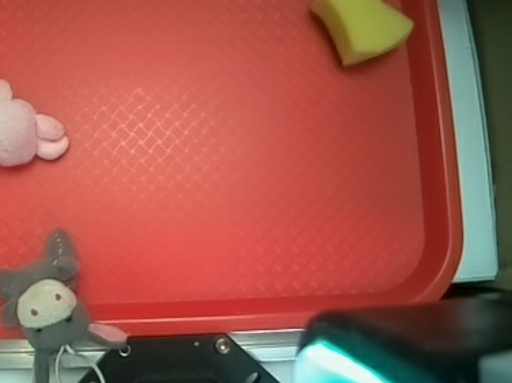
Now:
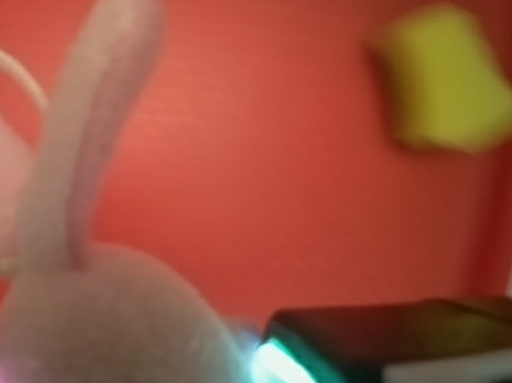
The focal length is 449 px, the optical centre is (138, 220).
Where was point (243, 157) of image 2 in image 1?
[263, 103]
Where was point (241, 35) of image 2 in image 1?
[251, 27]
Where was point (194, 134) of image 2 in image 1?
[229, 91]
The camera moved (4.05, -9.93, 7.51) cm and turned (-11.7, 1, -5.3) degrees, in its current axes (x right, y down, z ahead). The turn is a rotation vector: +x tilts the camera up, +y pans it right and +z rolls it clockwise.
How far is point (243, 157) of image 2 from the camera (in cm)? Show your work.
Match in image 1: (263, 103)
Lens distortion: small
With the camera's turn undone = (263, 103) rotated by (11.7, -1, 5.3) degrees = (279, 12)
Parallax in y = 12 − 157 = -145 px
Pixels from centre = 12 − 220 = -208 px
Depth = (focal length × move down − pixels from centre × move ahead) / parallax = (449 × (-9.93) − (-208) × 7.51) / (-145) = (-4458.57 − (-1562.08)) / (-145) = -2896.49 / (-145) = 20.0 cm
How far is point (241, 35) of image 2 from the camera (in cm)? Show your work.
Match in image 1: (251, 27)
Lens distortion: small
With the camera's turn undone = (251, 27) rotated by (11.7, -1, 5.3) degrees = (279, -79)
Parallax in y = -79 − 35 = -114 px
Pixels from centre = -79 − 220 = -299 px
Depth = (focal length × move down − pixels from centre × move ahead) / parallax = (449 × (-9.93) − (-299) × 7.51) / (-114) = (-4458.57 − (-2245.49)) / (-114) = -2213.08 / (-114) = 19.4 cm
